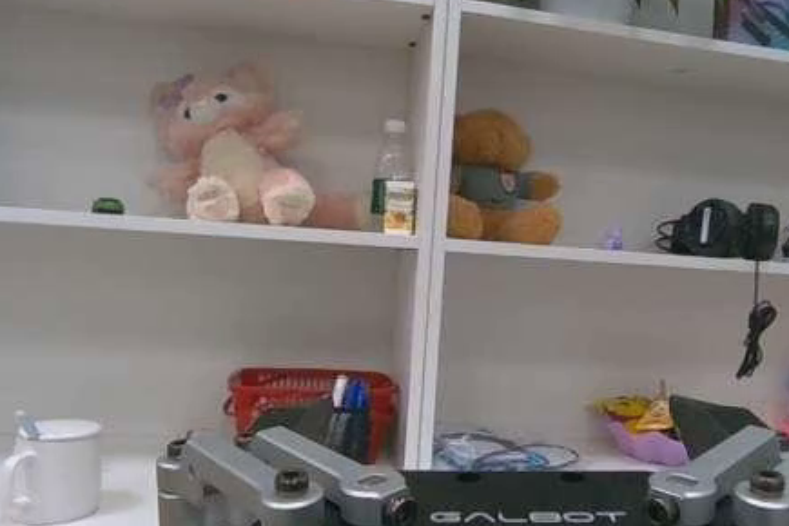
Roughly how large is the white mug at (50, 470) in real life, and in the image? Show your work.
Actual span ≈ 11.0 cm
Edge pixels: (50, 419), (50, 523)
Span in the image = 523 - 419 = 104 px
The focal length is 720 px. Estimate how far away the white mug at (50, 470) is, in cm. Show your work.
Distance from the camera = focal length × actual span / span in the image = 720 × 11.0 / 104 = 76.2 cm
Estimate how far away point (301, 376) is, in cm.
118.5
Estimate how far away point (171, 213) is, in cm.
114.3
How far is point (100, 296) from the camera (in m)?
1.123
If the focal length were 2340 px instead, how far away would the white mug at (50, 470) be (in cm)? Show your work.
Distance from the camera = focal length × actual span / span in the image = 2340 × 11.0 / 104 = 247.5 cm
